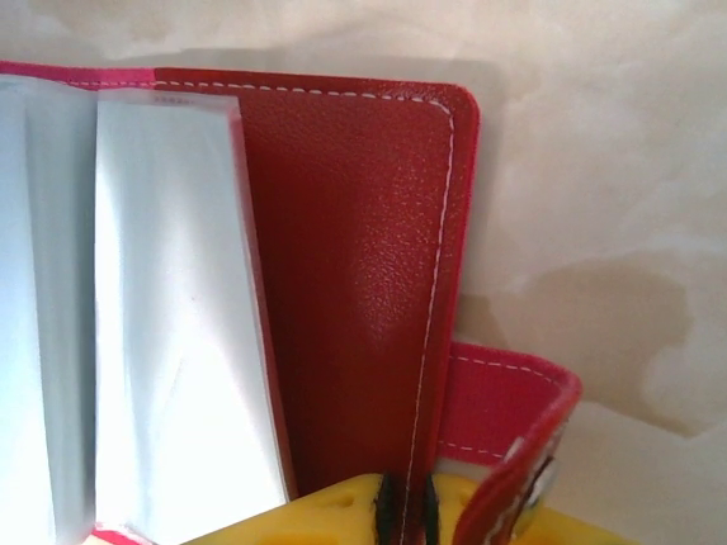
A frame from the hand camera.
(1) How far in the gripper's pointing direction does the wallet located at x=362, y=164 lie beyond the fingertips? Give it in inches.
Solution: That'd be 0.7 inches.
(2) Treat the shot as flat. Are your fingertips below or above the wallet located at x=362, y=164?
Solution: The fingertips appear below the wallet located at x=362, y=164 in the shot.
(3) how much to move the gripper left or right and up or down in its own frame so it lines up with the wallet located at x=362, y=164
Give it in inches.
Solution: Go 0.3 inches left and 2.3 inches up.
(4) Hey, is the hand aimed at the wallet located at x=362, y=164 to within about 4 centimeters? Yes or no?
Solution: no
